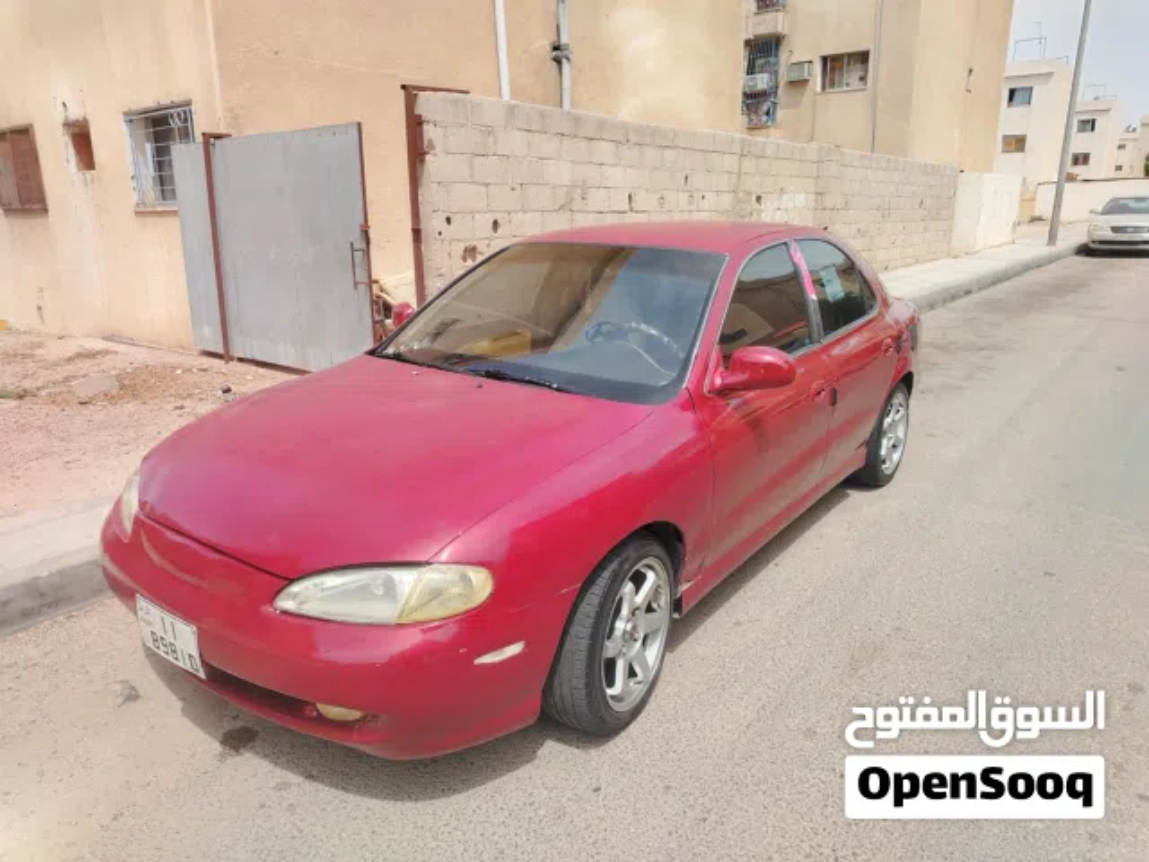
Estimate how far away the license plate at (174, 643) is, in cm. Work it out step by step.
Endpoints: (137, 597), (204, 678)
Real span ≈ 26.7 cm
Apparent span = sqrt((204 - 137)^2 + (678 - 597)^2) = 105 px
Focal length ≈ 800 px
Depth = focal length * real span / apparent span = 800 * 26.7 / 105 = 203.4 cm
